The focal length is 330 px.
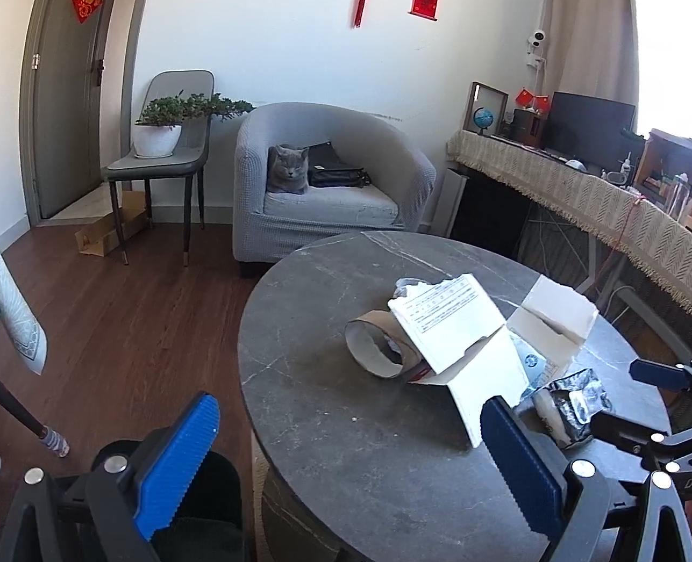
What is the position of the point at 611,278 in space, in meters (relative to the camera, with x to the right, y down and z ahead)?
(1.007, -0.029, 0.955)

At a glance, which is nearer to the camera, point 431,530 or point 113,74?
point 431,530

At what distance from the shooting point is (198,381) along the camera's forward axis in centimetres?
80.1

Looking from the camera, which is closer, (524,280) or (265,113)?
(524,280)

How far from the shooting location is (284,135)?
1.326 meters

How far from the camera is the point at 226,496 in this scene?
43.5 centimetres

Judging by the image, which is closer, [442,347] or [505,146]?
[442,347]

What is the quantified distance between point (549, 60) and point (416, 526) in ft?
7.241

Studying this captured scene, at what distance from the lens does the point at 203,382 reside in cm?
80.0

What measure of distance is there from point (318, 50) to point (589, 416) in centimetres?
170.2

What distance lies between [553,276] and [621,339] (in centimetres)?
132.1

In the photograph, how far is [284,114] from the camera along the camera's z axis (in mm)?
1321

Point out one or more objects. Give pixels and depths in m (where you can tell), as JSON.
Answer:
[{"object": "tissue pack", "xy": [573, 404], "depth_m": 0.189}, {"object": "grey armchair", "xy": [404, 163], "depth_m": 1.169}, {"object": "fringed desk", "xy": [592, 200], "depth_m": 0.823}, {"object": "grey cat", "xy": [288, 168], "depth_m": 1.011}, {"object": "black bin", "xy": [205, 528], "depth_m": 0.468}, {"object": "cardboard ring", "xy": [377, 348]}]

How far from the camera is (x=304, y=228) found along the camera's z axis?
112.7 cm

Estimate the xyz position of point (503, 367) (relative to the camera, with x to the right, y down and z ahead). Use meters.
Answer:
(0.112, 0.060, 0.210)

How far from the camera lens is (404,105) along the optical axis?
1533mm

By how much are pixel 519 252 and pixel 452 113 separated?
87.8 centimetres

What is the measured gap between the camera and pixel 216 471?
39.4cm
